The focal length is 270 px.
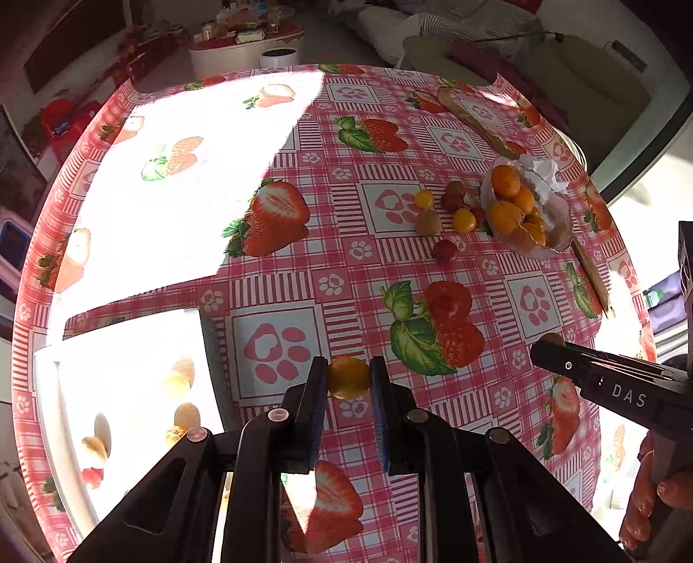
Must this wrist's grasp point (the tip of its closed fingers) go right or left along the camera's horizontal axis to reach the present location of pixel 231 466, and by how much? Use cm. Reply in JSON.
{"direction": "left", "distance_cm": 3.5}

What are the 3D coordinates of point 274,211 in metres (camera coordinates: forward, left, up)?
(0.226, 0.067, 0.075)

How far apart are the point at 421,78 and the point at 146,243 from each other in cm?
54.8

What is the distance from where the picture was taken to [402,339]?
20.0cm

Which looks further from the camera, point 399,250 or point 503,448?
point 399,250

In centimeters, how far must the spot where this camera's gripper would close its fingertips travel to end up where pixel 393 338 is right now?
7.7

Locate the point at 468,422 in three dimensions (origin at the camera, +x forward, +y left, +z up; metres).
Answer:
(0.182, -0.096, -0.102)

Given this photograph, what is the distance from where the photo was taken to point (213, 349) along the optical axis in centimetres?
16.4

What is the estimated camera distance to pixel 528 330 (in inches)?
8.62

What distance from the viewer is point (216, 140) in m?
0.257

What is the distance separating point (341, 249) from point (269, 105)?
261 mm

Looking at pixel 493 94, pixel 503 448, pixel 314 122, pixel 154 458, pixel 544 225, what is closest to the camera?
pixel 503 448

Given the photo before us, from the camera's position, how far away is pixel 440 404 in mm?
185

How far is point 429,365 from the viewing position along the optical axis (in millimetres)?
195

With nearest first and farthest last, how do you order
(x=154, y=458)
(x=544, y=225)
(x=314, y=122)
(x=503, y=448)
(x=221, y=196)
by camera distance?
(x=503, y=448) < (x=154, y=458) < (x=221, y=196) < (x=544, y=225) < (x=314, y=122)

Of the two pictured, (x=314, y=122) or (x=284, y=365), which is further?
(x=314, y=122)

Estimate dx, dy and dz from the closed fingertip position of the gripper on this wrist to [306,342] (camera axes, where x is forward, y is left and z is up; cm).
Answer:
(6.0, 3.1, 0.0)

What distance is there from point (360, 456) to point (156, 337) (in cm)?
17.6

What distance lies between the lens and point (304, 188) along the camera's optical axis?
0.791 feet

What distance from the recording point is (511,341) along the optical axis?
21.2cm

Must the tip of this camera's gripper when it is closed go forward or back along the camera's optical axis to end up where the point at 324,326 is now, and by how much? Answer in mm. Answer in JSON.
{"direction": "forward", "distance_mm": 66}

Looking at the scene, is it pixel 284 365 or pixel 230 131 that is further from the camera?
pixel 230 131

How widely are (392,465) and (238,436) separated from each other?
0.049 m

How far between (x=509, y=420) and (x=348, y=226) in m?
0.226

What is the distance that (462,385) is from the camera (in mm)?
193

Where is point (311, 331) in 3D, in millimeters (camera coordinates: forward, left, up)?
(194, 28, -27)

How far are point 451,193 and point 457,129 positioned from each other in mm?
184
